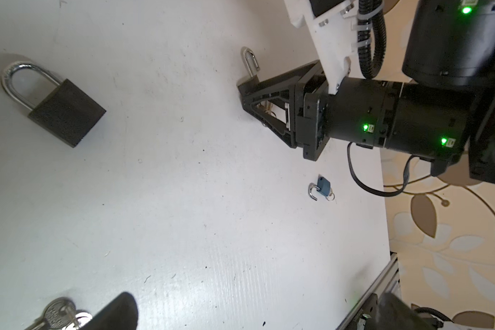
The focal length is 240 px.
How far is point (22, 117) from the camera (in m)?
0.148
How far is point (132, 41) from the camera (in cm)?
19.8
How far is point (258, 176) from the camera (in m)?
0.295
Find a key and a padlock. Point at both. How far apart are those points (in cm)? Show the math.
Key: pixel (55, 320), depth ≈ 15.0 cm
Padlock: pixel (67, 112), depth ≈ 15.4 cm
Difference across the image ≈ 12.3 cm
Depth difference = 15.4 − 15.0 = 0.4 cm
Distance = √(difference across the image² + depth difference²) = √(12.3² + 0.4²) = 12.3 cm
